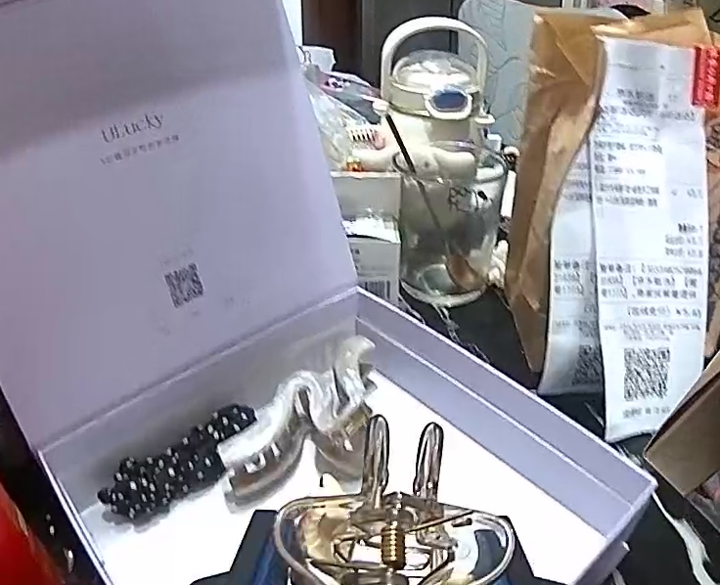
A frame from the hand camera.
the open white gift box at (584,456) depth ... 11 inches
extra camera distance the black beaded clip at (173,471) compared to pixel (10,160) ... 2 inches
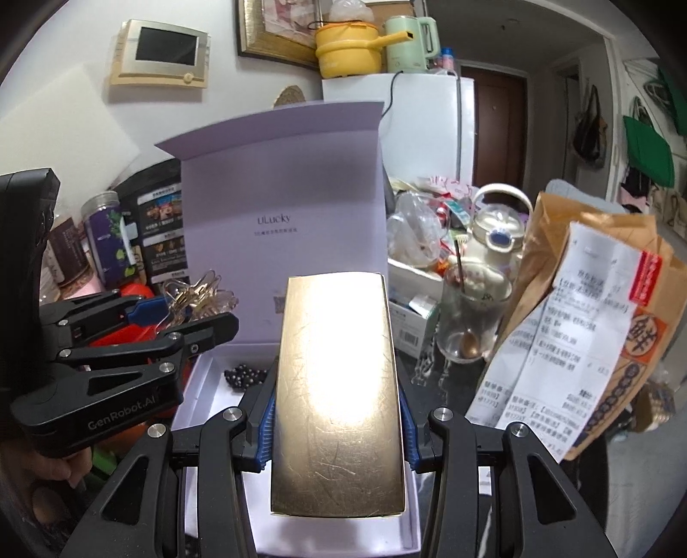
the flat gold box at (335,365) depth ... 4 inches
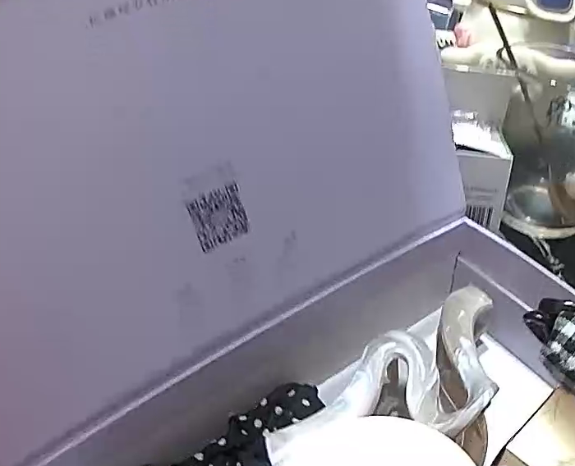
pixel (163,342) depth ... 7 inches
